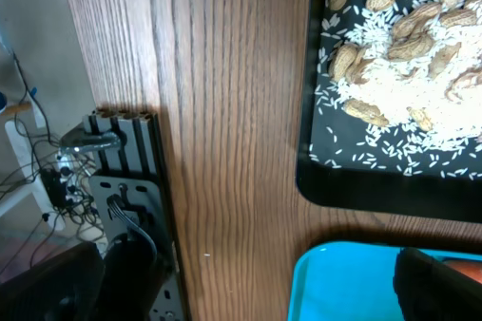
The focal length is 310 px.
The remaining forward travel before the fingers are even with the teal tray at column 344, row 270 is 15.4 cm.
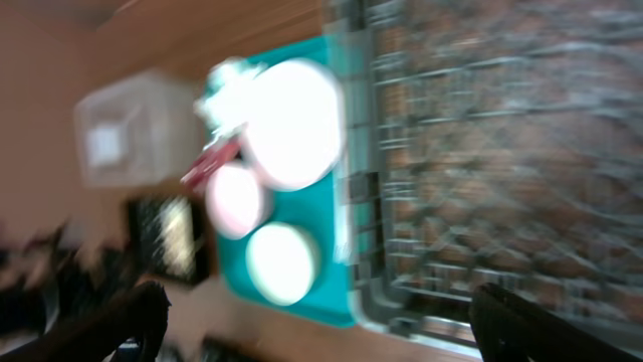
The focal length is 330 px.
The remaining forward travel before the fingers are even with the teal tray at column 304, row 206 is 36.6 cm.
